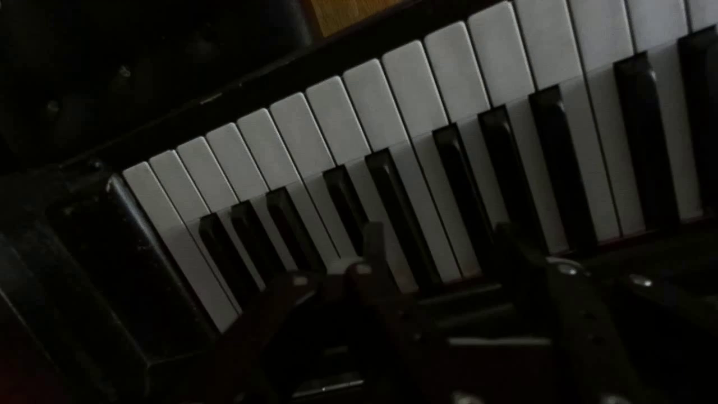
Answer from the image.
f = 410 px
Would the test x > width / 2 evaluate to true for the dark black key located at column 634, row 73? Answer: yes
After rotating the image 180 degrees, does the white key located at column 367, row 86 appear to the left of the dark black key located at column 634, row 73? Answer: no
